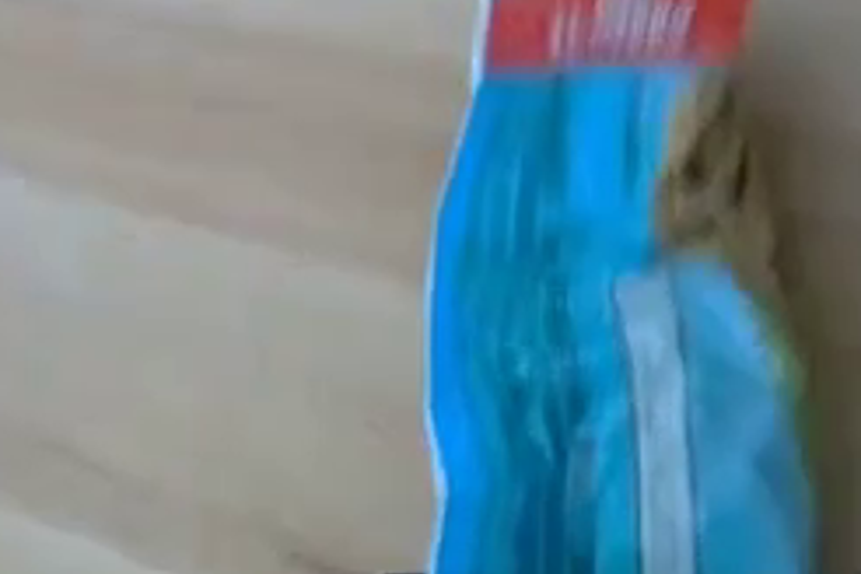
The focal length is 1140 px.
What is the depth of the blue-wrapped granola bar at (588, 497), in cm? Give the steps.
Actual span ≈ 3.4 cm
Endpoints: (440, 500), (815, 493)
Span in pixels = √((815 − 440)² + (500 − 493)²) = 375 px
Depth = focal length × actual span / span in pixels = 1140 × 3.4 / 375 = 10.3 cm
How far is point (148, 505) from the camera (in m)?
0.147
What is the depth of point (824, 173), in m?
0.116
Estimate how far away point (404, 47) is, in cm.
13.1
